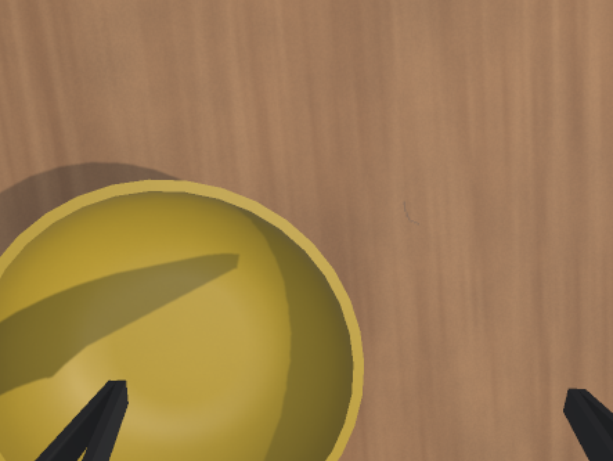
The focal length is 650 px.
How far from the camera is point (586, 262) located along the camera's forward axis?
0.214 m

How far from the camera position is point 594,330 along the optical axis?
219 millimetres

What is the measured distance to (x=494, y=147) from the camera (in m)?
0.204

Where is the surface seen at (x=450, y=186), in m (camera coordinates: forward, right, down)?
(0.206, 0.045, -0.014)

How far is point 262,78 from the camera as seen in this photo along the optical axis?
195 millimetres

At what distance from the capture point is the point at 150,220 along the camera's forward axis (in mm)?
190

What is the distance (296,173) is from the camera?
0.202m

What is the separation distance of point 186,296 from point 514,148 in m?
0.113

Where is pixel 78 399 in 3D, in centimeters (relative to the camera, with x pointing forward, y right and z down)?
(20.2, -7.2, 5.3)

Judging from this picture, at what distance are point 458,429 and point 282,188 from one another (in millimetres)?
102

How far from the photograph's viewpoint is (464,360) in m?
0.218

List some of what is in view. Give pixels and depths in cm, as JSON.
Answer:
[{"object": "bowl", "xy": [188, 350], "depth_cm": 20.6}]

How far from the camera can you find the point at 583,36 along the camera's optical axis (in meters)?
0.200

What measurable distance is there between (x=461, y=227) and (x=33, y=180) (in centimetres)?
13.4
